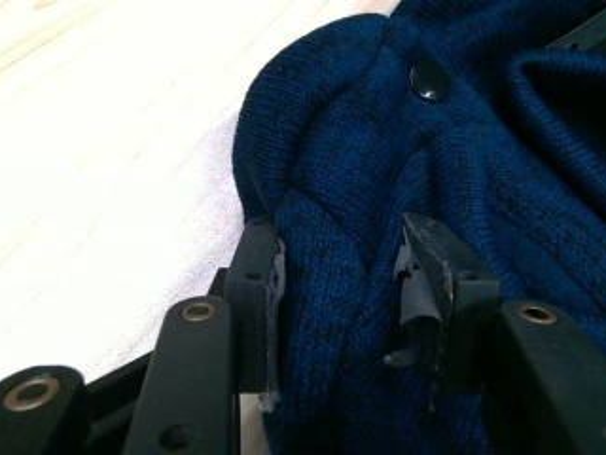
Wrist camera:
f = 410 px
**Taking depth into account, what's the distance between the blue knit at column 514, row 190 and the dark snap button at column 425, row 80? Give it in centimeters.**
Roughly 3.4 centimeters.

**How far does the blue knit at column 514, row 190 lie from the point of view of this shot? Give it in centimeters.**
Somewhere near 9.4 centimeters.

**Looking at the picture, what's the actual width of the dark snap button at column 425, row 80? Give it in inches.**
That'd be about 0.5 inches.

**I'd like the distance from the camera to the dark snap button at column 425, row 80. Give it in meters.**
0.102 meters from the camera.

